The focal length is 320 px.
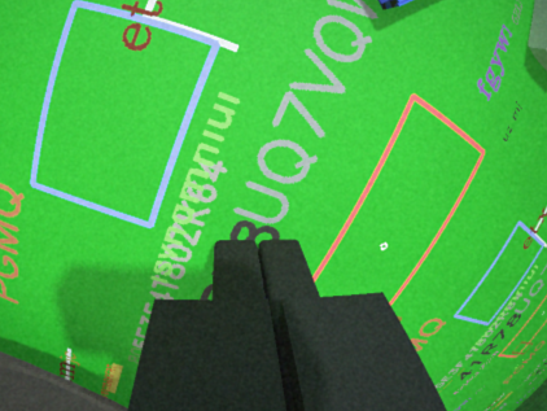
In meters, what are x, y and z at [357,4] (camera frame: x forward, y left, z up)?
(0.075, -0.025, 0.055)

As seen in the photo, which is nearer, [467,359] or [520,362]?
[467,359]

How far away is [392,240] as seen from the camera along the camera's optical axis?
109mm

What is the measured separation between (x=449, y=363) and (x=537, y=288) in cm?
7.6

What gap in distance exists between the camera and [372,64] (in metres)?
0.083

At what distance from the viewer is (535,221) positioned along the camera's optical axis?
125 mm

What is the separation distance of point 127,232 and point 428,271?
0.378ft

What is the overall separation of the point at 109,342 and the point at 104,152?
0.080m

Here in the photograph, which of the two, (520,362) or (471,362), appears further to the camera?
(520,362)

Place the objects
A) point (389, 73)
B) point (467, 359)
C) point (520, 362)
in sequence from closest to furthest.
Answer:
point (389, 73), point (467, 359), point (520, 362)

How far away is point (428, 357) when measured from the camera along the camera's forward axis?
151mm

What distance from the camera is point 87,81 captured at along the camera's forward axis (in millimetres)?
70

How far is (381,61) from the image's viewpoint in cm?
8.3

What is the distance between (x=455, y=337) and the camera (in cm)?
14.9

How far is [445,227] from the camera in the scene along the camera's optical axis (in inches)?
4.42

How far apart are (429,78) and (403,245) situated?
59mm

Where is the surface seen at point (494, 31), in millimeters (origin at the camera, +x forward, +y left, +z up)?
(83, -81, 61)

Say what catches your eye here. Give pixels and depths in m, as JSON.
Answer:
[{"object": "plate", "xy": [17, 410], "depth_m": 0.120}]
